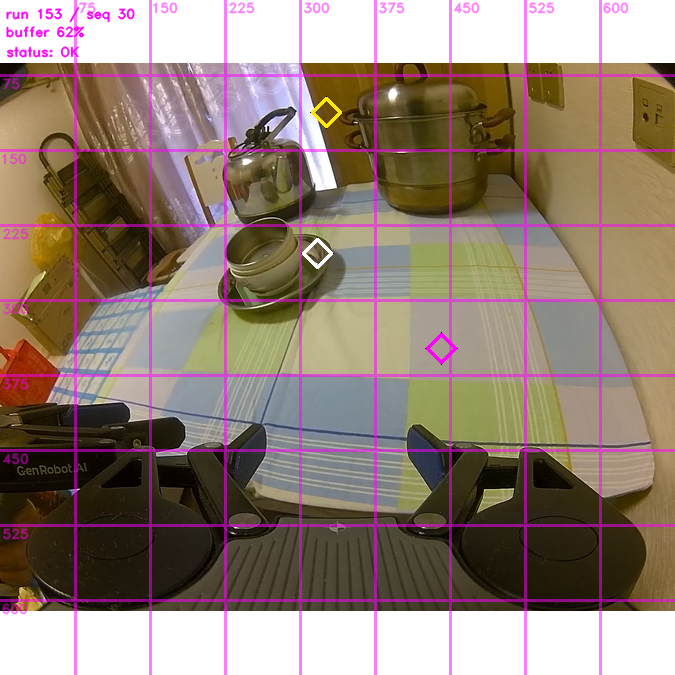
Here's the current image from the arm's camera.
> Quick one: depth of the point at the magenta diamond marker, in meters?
0.369
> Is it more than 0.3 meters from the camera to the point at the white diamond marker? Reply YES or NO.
YES
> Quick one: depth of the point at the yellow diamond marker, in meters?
0.635
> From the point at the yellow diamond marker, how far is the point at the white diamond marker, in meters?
0.452
